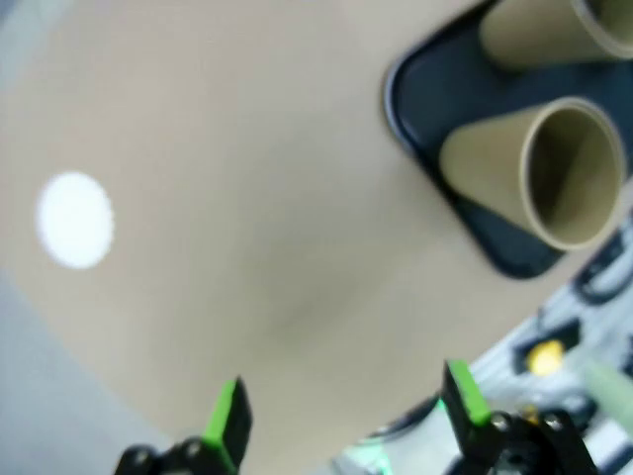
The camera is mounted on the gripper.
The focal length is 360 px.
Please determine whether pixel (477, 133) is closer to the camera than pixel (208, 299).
Yes
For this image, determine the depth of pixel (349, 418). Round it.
Approx. 39 cm
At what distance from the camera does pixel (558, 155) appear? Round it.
Approx. 23 cm
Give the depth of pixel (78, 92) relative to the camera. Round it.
Approx. 28 cm
